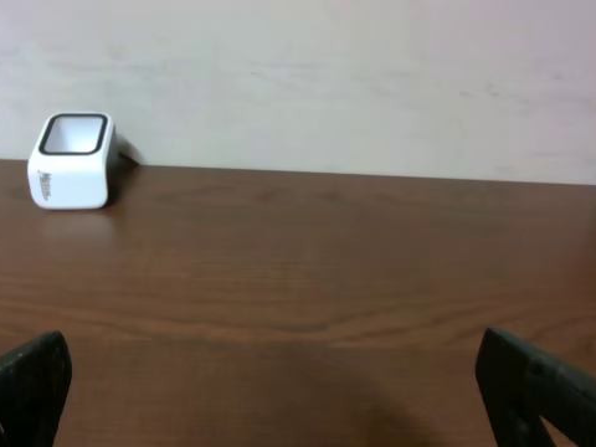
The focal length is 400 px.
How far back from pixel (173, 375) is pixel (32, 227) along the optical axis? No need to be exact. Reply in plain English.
The depth of pixel (32, 227) exceeds that of pixel (173, 375) by 14cm.
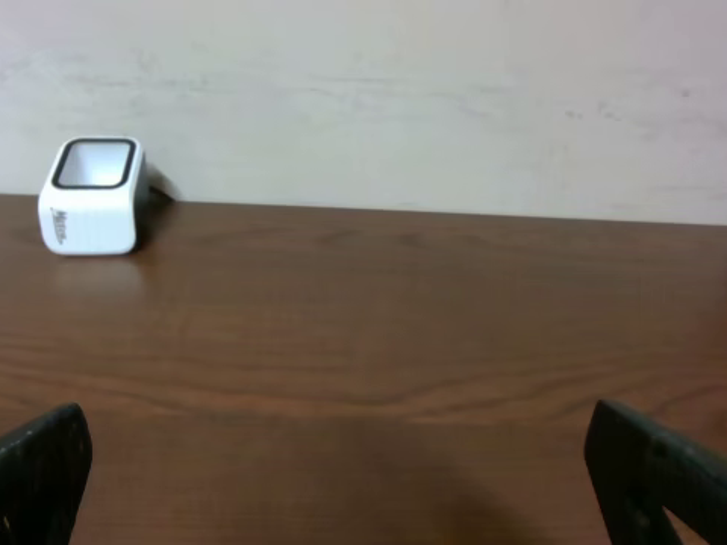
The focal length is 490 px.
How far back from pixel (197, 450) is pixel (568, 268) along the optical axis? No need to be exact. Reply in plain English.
The depth of pixel (568, 268) exceeds that of pixel (197, 450) by 22cm.
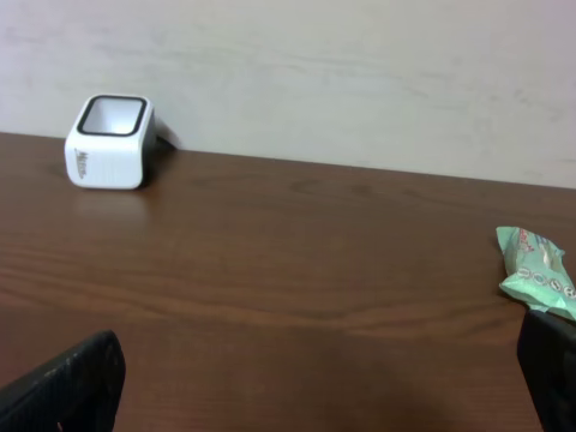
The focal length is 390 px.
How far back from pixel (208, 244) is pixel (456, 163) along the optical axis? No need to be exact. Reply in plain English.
The depth of pixel (456, 163) exceeds that of pixel (208, 244) by 18cm.
